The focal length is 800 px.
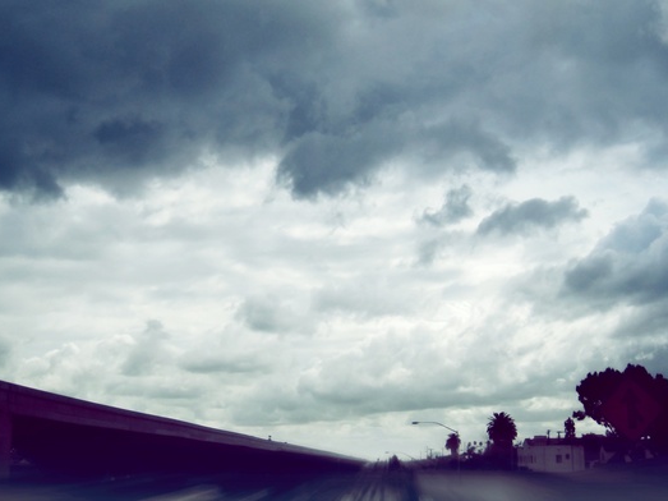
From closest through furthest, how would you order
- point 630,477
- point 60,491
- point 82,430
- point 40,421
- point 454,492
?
1. point 60,491
2. point 40,421
3. point 82,430
4. point 454,492
5. point 630,477

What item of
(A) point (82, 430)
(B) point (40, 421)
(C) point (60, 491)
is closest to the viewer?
(C) point (60, 491)

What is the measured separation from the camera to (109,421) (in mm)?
53918

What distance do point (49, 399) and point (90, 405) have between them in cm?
825

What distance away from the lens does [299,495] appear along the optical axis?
159ft

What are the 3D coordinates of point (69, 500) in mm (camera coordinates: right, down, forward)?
(-7031, 6637, 20951)

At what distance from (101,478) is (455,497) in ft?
75.0

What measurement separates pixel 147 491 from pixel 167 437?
127 feet

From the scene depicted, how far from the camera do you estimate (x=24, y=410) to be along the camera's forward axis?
3666 cm

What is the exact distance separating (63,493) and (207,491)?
19.2 meters

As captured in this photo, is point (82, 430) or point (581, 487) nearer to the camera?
point (82, 430)

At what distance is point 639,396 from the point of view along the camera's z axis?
2602 cm

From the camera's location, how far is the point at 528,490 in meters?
61.6

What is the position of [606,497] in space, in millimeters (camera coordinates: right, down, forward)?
(16671, 15166, 49882)

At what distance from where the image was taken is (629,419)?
85.5 feet

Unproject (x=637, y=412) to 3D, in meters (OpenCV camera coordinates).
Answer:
(9.71, 5.17, 26.05)

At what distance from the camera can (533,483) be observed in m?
71.8

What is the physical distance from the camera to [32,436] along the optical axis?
49.3 m

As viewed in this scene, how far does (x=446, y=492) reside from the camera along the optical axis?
205ft

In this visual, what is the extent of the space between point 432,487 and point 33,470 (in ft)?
127

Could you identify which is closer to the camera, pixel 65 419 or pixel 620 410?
pixel 620 410

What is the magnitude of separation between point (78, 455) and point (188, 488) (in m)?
36.3

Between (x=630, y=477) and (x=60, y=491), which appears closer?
(x=60, y=491)
